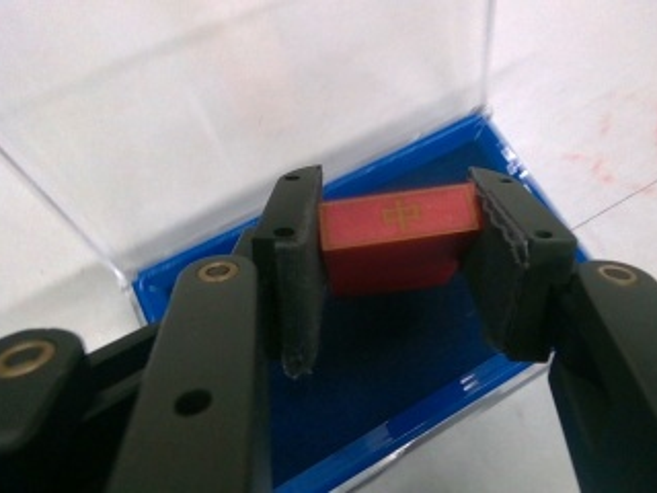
distance camera the red block
~3.7 inches.
Judging from the image, how far is the blue-lined box at (380, 360) from the spot at (300, 268)?
~2.5 inches.
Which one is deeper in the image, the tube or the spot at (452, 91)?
I can't spot any tube.
Would you say the spot at (606, 296) sits under 4 inches away from the camera? (yes/no)
Yes.
